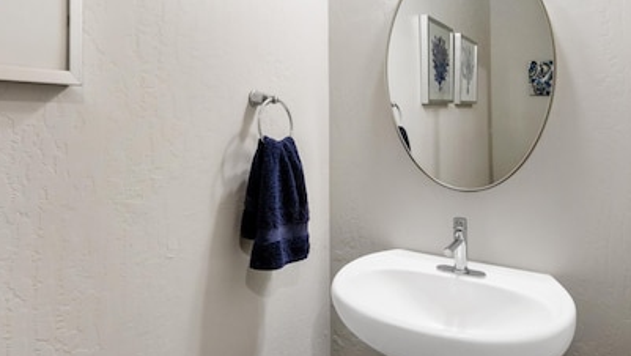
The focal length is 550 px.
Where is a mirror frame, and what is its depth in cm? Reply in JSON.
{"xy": [386, 68], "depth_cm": 158.9}
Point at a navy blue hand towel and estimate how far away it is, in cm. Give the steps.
Position in the image: (276, 205)
Endpoints: (276, 140), (276, 268)
Size in the image = 268 - 140 = 128 px
Actual size ≈ 30.6 cm
Distance = focal length × actual size / size in the image = 550 × 30.6 / 128 = 131.5 cm
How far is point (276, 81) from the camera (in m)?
1.458
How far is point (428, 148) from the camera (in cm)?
153.0
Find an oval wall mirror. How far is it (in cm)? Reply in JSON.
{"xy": [471, 68], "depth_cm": 148.1}
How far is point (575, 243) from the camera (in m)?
1.352
